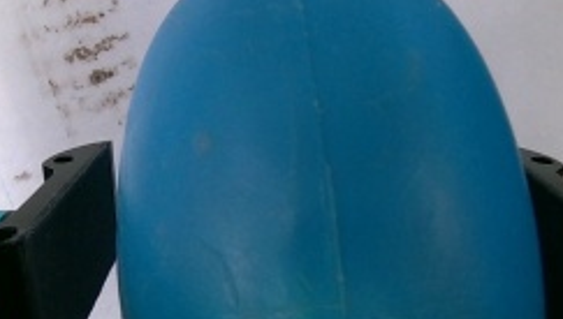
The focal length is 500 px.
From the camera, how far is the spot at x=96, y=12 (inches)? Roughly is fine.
Depth: 8 in.

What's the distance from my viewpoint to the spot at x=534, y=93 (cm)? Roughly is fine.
It's about 22 cm away.

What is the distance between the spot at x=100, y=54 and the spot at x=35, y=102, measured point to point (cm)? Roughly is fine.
That's roughly 4 cm.

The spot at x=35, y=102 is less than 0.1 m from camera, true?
no

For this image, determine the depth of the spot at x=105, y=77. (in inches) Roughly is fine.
The camera is 8 in from the spot at x=105, y=77.

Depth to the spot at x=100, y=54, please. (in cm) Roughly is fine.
The camera is 20 cm from the spot at x=100, y=54.

